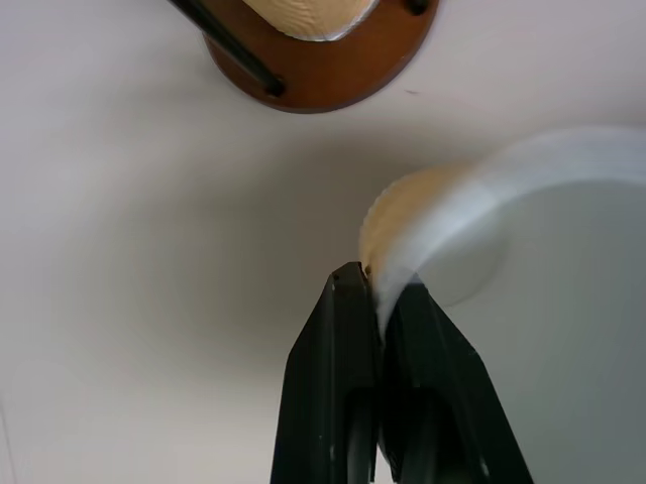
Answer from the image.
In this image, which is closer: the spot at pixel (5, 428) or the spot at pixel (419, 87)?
The spot at pixel (419, 87)

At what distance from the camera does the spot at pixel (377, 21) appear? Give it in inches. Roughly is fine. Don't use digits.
Six inches

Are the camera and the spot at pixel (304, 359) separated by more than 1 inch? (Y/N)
Y

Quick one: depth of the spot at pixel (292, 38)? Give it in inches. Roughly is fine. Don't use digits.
Seven inches

